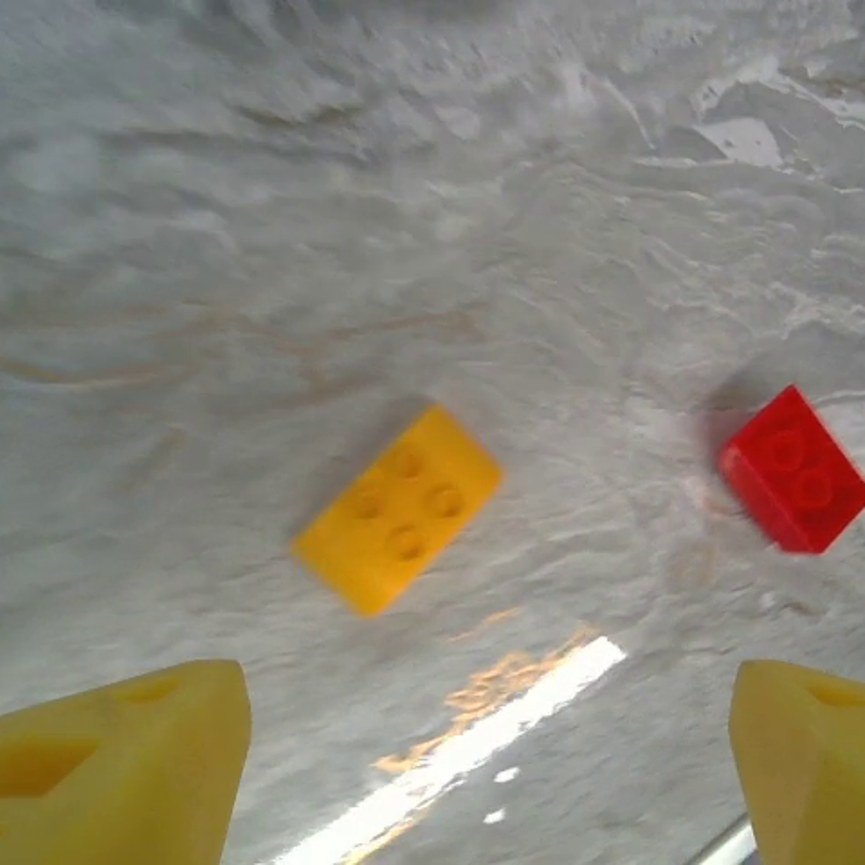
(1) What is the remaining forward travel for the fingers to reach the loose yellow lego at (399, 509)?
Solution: roughly 0.103 m
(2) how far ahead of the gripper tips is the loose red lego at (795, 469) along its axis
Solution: roughly 0.134 m
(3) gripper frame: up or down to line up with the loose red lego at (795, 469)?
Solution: down
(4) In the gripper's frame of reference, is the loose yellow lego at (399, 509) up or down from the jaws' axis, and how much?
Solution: 0.034 m down
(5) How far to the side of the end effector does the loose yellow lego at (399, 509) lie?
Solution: 0.025 m left
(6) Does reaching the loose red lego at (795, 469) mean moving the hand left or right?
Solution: right
